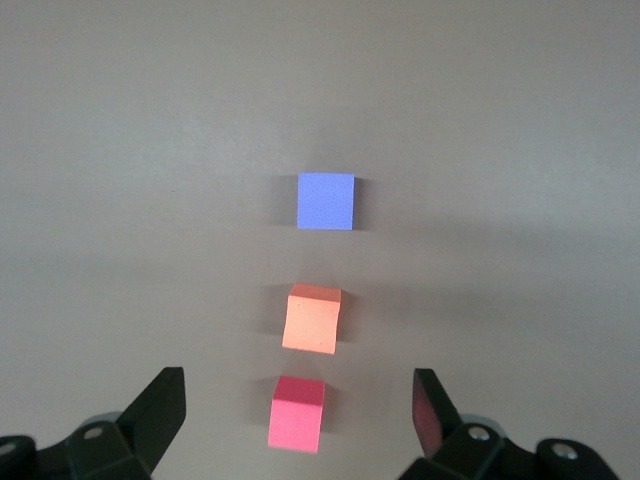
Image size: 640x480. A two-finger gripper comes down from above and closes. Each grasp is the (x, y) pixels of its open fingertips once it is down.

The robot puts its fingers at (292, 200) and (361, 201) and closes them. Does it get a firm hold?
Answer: Yes

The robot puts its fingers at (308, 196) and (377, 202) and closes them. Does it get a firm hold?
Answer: No

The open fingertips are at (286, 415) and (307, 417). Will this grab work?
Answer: No

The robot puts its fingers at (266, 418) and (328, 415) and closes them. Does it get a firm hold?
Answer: Yes

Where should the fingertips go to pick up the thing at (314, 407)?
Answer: [[265, 407], [329, 415]]

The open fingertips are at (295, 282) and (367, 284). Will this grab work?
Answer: No

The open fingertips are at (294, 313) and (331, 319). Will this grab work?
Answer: No

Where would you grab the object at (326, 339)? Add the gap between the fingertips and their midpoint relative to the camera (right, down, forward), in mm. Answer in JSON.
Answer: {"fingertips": [[280, 311], [345, 321]], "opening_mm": 79, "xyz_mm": [-12, 87, 467]}

